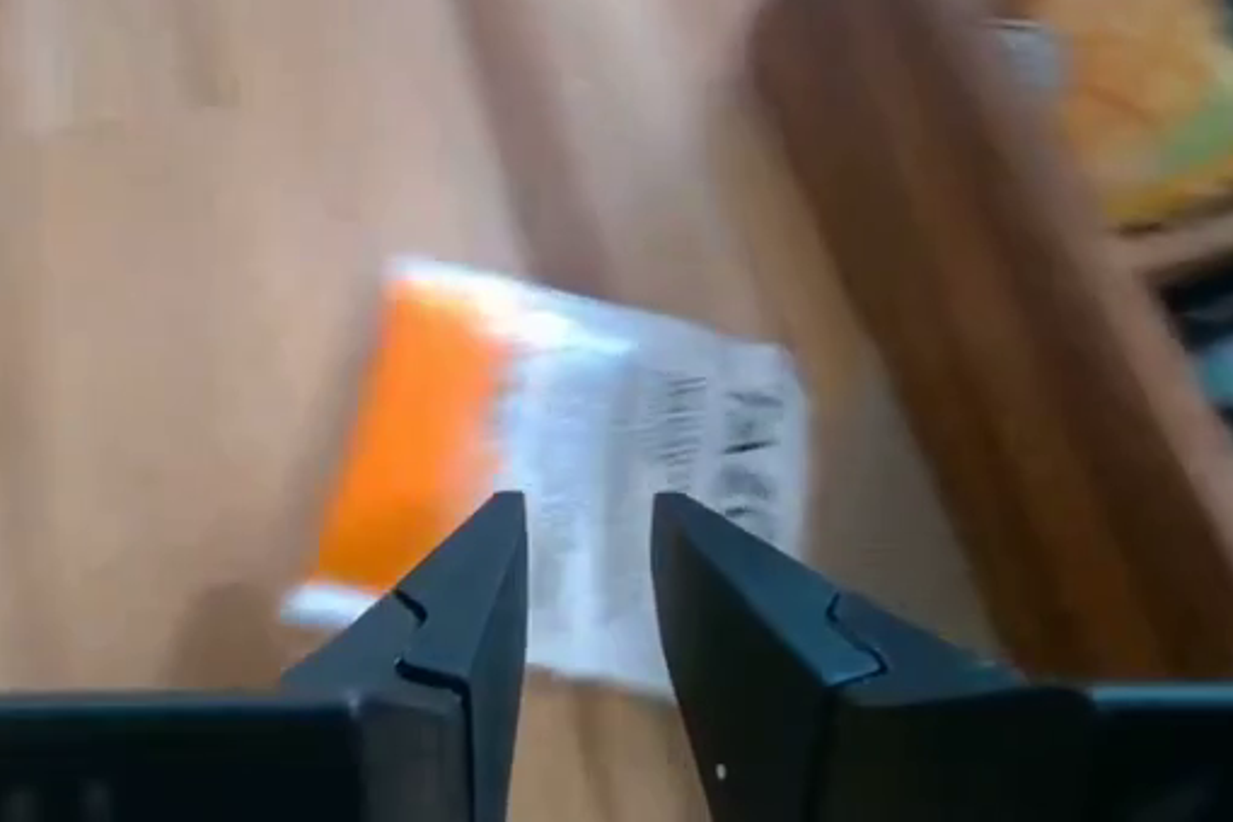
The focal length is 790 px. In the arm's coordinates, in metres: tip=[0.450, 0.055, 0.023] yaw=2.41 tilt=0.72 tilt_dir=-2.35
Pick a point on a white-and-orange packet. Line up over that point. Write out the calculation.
White-and-orange packet: pixel (550, 496)
Where the gripper would land: (584, 553)
Gap right in the image: about -0.006 m
Gap up in the image: about 0.010 m
Image right, in the arm's axes = (cos(yaw), sin(yaw)) = (cos(2.41), sin(2.41)) = (-0.744, 0.668)
Image up, in the arm's axes = (-sin(yaw), cos(yaw)) = (-0.668, -0.744)
Move = gap right * image right + gap up * image up = -0.006 * (-0.744, 0.668) + 0.010 * (-0.668, -0.744) = (-0.002, -0.011) m
Target = tip + move = (0.450, 0.055) + (-0.002, -0.011) = (0.448, 0.044) m
Length of the move = sqrt((-0.002)^2 + (-0.011)^2) = 0.011 m
Lined up before the move (within 0.02 m)? 0.011 < 0.02, so yes
